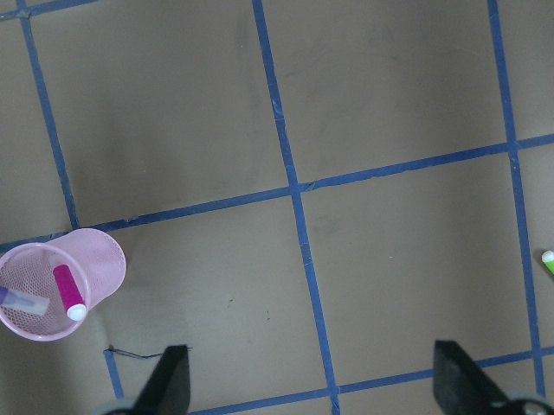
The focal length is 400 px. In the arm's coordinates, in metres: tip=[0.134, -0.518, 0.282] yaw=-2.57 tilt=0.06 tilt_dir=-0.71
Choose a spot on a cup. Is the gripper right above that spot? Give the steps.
Cup: at (87, 260)
Where the gripper would land: (294, 244)
Error right in the image ~ -0.192 m
Error up in the image ~ 0.001 m
Image right, in the arm's axes = (cos(yaw), sin(yaw)) = (cos(-2.57), sin(-2.57)) = (-0.841, -0.541)
Image up, in the arm's axes = (-sin(yaw), cos(yaw)) = (0.541, -0.841)
Move = error right * image right + error up * image up = -0.192 * (-0.841, -0.541) + 0.001 * (0.541, -0.841) = (0.162, 0.103) m
Goal = tip + move = (0.134, -0.518) + (0.162, 0.103) = (0.296, -0.415) m
Distance to move = sqrt(0.162**2 + 0.103**2) = 0.192 m
Lined up (within 0.02 m)? 0.192 >= 0.02, so no
